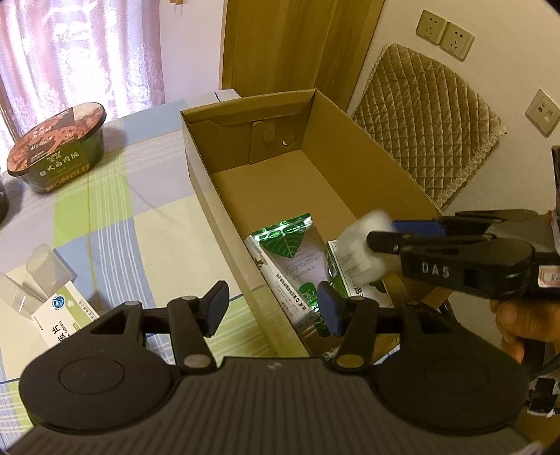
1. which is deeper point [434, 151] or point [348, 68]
The more distant is point [348, 68].
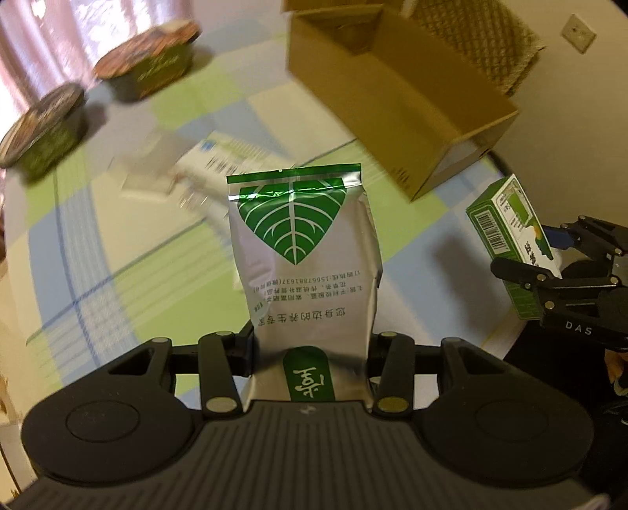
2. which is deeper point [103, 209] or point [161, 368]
The more distant is point [103, 209].
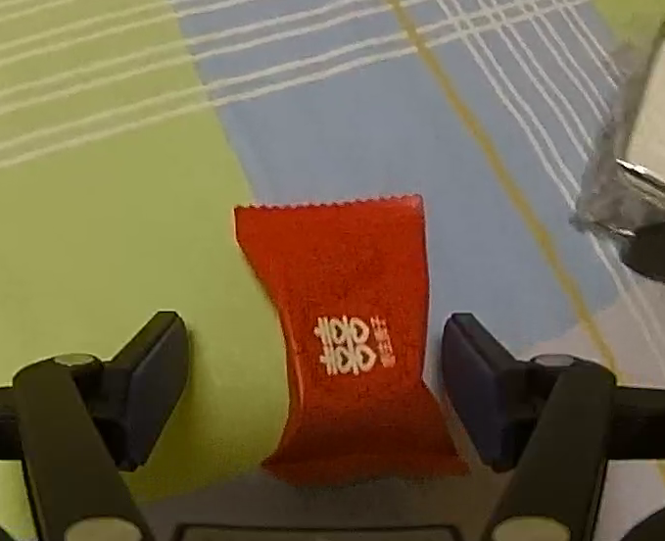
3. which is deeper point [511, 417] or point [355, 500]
The more distant is point [355, 500].
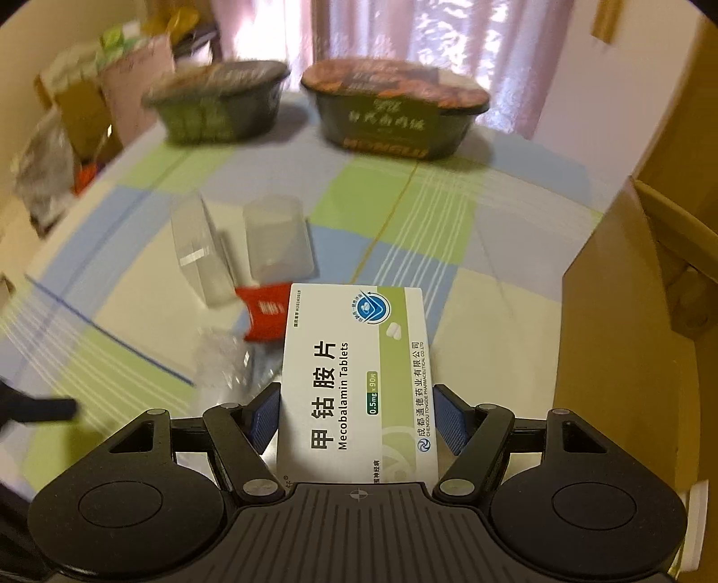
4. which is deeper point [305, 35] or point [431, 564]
The more distant is point [305, 35].
